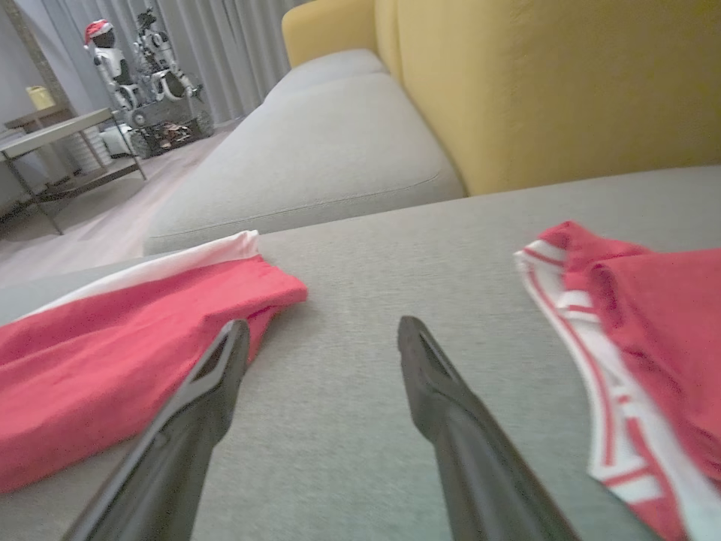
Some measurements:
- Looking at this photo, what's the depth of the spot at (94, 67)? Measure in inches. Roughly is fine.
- 124 inches.
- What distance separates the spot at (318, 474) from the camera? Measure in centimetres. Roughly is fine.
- 17 centimetres.
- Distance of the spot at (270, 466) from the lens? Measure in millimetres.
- 176 millimetres.
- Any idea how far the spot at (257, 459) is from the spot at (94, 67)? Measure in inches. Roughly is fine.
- 167 inches.
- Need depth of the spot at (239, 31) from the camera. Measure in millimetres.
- 3194 millimetres.
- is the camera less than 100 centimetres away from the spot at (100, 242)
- No.
